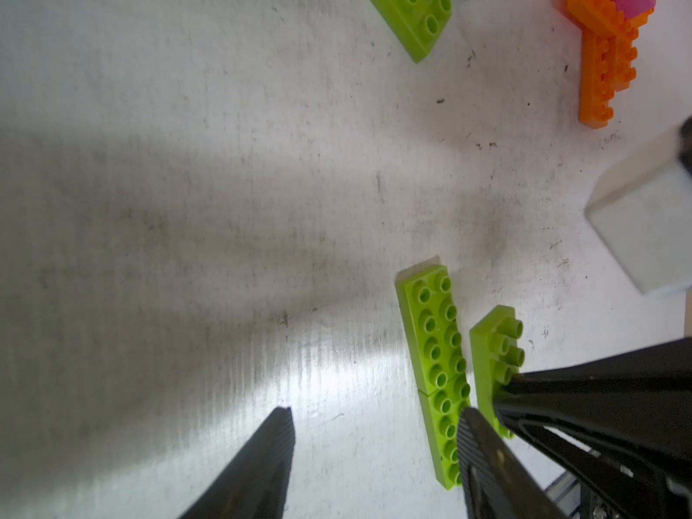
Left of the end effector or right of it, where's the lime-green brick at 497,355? That's right.
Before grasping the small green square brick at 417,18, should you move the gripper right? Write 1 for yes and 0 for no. 1
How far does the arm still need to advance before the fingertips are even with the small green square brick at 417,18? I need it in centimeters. Approx. 11.7 cm.
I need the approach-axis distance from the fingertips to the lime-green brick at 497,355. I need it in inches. 2.2 in ahead.
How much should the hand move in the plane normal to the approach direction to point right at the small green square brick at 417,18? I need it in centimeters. It's 2.0 cm to the right and 12.3 cm up.
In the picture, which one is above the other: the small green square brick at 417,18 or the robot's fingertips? In the picture, the small green square brick at 417,18 is above the robot's fingertips.
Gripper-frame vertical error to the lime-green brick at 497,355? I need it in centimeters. The TCP, moving up or down in the tool frame to center on the lime-green brick at 497,355, needs to go 2.8 cm down.
